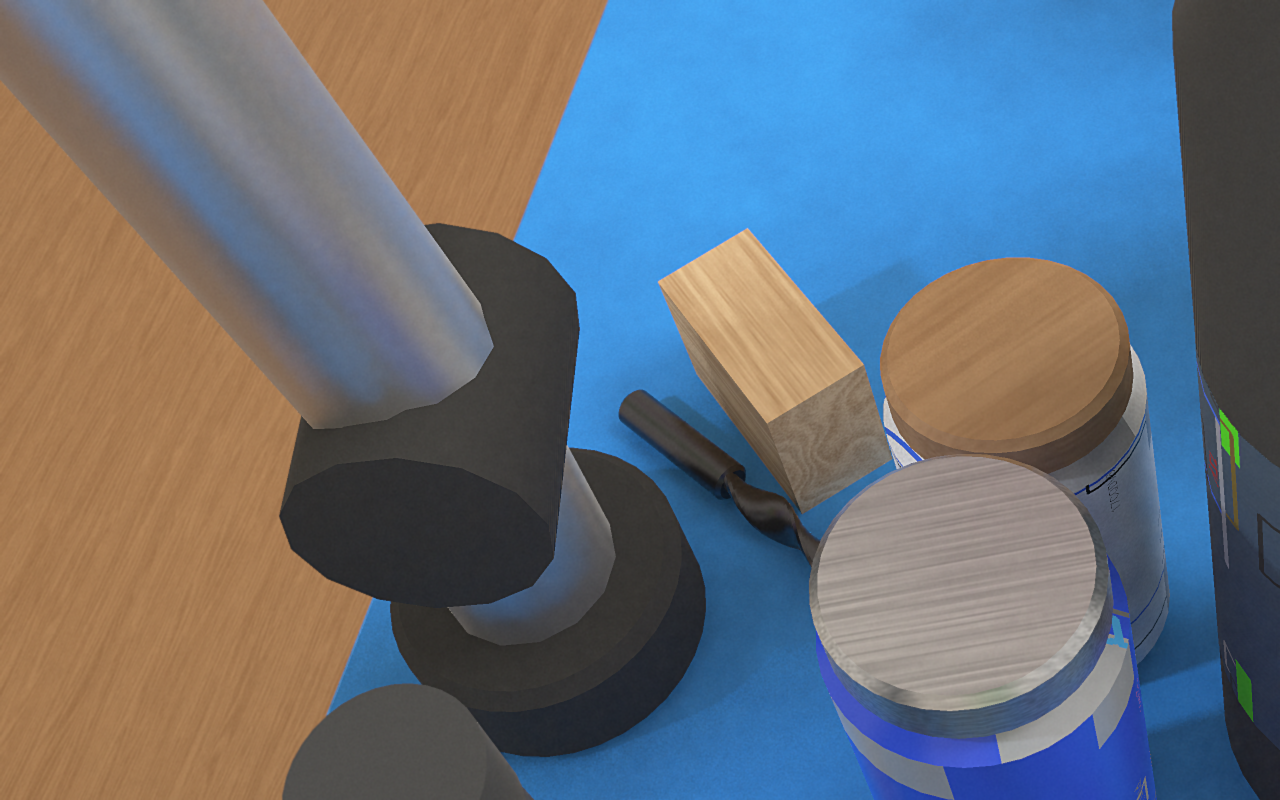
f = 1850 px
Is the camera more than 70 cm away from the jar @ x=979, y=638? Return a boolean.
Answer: false
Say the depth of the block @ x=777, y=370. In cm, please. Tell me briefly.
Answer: Looks like 52 cm.
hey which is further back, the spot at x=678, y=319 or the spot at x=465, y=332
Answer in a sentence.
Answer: My answer is the spot at x=678, y=319.
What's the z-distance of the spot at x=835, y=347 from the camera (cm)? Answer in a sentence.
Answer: That's 52 cm.
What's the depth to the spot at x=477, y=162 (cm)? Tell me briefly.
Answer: 199 cm.
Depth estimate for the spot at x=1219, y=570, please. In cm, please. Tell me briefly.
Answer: About 40 cm from the camera.
